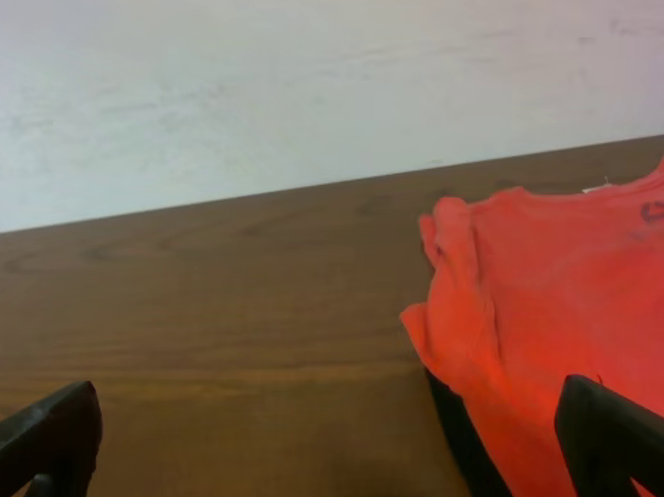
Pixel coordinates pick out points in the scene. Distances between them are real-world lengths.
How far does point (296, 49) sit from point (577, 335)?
0.405 m

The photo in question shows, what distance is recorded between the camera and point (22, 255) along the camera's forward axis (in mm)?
592

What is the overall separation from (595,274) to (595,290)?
0.018m

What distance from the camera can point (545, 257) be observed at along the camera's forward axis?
1.246 ft

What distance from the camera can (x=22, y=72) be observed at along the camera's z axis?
54.2 centimetres

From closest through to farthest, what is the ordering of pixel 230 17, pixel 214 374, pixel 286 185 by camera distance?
pixel 214 374 < pixel 230 17 < pixel 286 185

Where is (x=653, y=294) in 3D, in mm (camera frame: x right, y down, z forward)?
(222, 32, 323)

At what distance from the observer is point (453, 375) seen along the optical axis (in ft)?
0.906

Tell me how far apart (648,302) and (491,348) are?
124 mm

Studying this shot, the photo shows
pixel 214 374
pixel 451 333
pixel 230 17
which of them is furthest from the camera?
pixel 230 17

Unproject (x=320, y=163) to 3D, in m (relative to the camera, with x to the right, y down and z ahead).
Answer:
(-0.015, -0.107, 0.590)

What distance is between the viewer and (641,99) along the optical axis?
1.758 feet

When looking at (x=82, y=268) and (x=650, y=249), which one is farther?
(x=82, y=268)

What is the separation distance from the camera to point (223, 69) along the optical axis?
532 mm

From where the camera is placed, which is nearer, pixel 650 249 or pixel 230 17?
pixel 650 249

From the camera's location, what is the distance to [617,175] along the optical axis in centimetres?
49.4

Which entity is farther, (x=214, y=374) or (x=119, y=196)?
(x=119, y=196)

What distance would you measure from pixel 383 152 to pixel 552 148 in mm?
206

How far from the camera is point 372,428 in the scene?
0.940 feet

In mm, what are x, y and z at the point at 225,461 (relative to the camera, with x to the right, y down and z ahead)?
(-65, 131, 284)

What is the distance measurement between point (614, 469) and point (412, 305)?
26.9 centimetres

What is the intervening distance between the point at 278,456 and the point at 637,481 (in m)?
0.239

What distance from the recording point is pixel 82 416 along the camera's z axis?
0.292 ft
